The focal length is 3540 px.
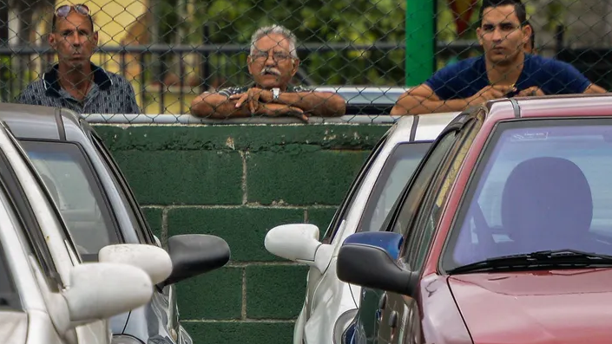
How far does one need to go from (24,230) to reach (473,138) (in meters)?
2.22

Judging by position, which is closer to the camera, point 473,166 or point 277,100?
point 473,166

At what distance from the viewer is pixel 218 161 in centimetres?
1868

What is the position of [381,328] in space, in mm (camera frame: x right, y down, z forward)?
(243, 507, 11424)

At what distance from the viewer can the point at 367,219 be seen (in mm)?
15092

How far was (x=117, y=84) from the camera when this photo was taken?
19.8 metres

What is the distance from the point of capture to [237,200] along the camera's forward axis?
734 inches

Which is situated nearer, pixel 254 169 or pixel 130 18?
pixel 254 169

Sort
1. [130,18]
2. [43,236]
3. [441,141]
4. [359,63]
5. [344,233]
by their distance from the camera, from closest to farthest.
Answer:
[43,236] → [441,141] → [344,233] → [130,18] → [359,63]

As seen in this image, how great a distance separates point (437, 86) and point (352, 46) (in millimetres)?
496

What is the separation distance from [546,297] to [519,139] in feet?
5.41

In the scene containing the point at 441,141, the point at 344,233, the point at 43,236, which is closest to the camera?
the point at 43,236

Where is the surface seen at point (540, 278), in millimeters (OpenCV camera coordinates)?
(651, 297, 9858)

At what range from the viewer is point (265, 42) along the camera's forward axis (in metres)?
18.8

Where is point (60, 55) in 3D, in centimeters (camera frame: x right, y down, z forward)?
(-133, -64, 1919)

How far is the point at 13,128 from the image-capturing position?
47.0ft

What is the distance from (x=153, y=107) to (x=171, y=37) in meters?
23.2

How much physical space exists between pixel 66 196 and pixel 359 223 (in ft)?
4.75

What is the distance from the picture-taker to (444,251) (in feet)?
33.9

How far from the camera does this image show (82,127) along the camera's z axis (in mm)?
14964

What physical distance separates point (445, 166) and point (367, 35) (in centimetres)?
5042

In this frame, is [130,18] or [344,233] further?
[130,18]

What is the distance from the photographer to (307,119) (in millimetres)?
18870
